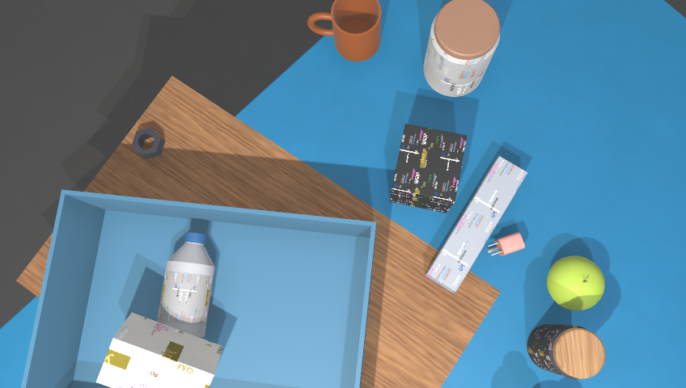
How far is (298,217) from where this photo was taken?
2.419 feet

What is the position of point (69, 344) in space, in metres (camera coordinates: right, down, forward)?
(-0.368, 0.203, 0.806)

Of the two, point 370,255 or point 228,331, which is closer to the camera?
point 370,255

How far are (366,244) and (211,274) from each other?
217 millimetres

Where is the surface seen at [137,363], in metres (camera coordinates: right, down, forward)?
(-0.238, 0.197, 0.696)

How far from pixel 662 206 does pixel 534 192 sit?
17.7 cm

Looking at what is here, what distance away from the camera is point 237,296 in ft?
2.75

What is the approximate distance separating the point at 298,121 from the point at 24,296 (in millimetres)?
1049

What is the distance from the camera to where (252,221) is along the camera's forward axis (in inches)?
32.20

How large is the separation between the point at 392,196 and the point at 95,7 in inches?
49.82

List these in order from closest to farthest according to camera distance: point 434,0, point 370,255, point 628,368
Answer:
point 370,255
point 628,368
point 434,0

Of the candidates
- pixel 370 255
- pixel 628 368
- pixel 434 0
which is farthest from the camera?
pixel 434 0

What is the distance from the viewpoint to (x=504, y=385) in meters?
0.80

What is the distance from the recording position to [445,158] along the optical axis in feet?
2.53

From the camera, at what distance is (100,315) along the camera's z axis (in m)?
0.84

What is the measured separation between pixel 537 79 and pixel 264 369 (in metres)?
0.57

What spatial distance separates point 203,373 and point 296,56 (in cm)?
108.7

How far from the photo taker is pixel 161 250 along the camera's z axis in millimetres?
856

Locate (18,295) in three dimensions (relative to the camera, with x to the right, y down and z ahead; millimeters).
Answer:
(-829, 259, 1529)

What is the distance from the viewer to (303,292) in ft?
2.74

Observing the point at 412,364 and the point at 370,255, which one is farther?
the point at 412,364

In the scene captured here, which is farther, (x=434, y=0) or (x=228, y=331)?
(x=434, y=0)

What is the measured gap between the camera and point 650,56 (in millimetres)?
881
